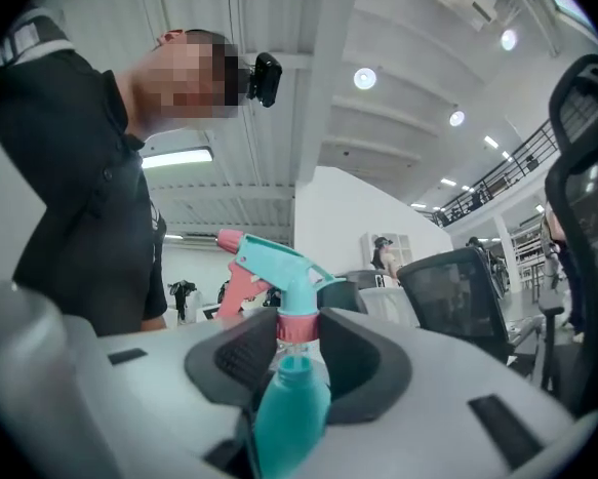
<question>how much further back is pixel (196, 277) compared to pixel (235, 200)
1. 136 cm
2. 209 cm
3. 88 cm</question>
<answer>1. 136 cm</answer>
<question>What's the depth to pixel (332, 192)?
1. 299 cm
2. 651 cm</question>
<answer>1. 299 cm</answer>
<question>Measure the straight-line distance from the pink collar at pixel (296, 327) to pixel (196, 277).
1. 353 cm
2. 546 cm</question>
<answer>2. 546 cm</answer>
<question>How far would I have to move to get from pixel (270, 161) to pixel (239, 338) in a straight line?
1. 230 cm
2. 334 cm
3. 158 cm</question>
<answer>1. 230 cm</answer>
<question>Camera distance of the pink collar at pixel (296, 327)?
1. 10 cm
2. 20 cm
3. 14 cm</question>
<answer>1. 10 cm</answer>
